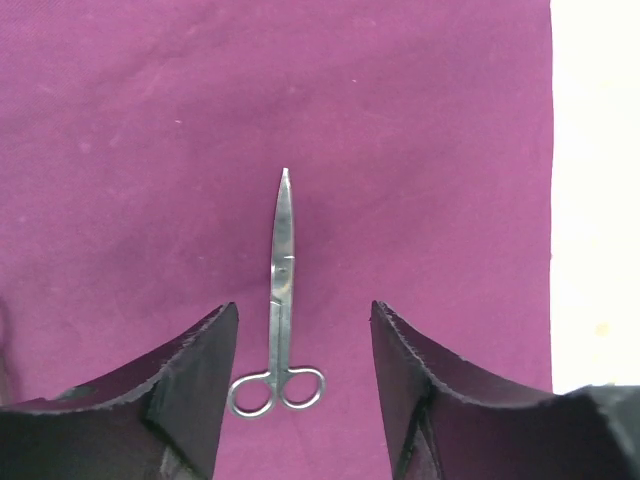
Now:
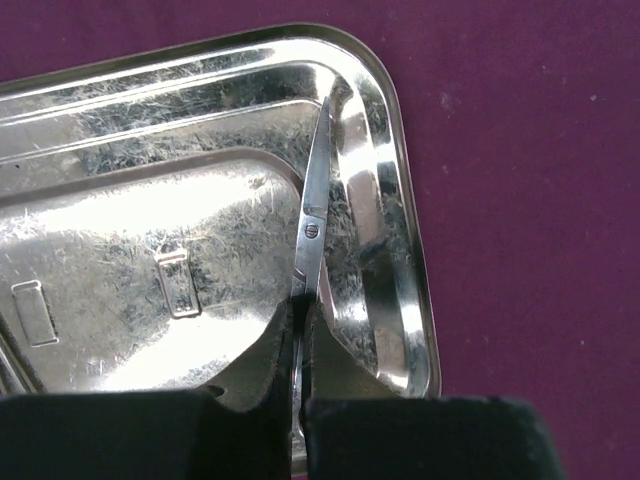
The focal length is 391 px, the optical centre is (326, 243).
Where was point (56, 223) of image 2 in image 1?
out of view
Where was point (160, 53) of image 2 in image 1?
out of view
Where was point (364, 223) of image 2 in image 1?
out of view
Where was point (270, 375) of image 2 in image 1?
on the gripper
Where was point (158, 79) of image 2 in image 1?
out of view
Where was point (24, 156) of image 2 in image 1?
out of view
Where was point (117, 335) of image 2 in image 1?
out of view
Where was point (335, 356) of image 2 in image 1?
on the gripper
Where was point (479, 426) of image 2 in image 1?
on the gripper
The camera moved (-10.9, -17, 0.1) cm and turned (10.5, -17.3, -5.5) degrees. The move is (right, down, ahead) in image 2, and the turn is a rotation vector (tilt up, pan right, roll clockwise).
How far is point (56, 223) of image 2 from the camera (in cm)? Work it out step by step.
Same point in image 1: out of view, so can't triangulate
Depth by eye: about 14.6 cm
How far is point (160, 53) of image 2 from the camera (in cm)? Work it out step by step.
Same point in image 1: out of view, so can't triangulate
Depth by eye: about 13.5 cm
